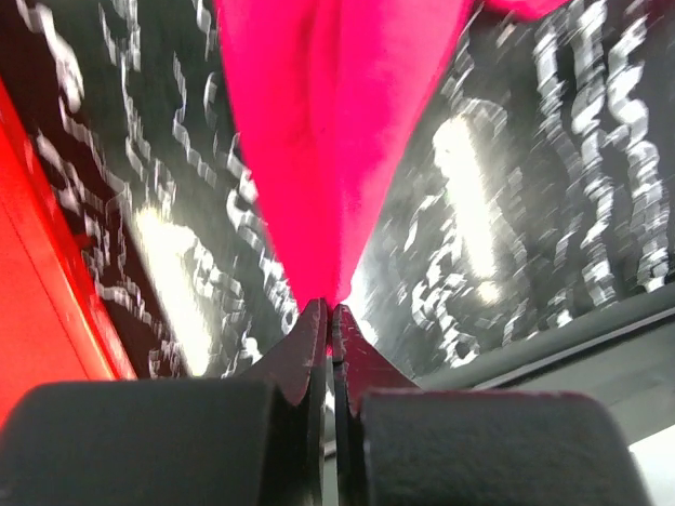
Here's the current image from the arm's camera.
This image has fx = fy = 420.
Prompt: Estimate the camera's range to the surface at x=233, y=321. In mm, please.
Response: 314

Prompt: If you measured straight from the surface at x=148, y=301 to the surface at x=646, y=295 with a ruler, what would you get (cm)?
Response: 44.7

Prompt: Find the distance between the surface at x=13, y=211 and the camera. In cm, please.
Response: 19.9

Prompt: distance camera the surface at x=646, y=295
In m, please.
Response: 0.406

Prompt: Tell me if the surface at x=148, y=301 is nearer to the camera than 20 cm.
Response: No.

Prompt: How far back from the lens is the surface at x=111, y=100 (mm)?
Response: 267

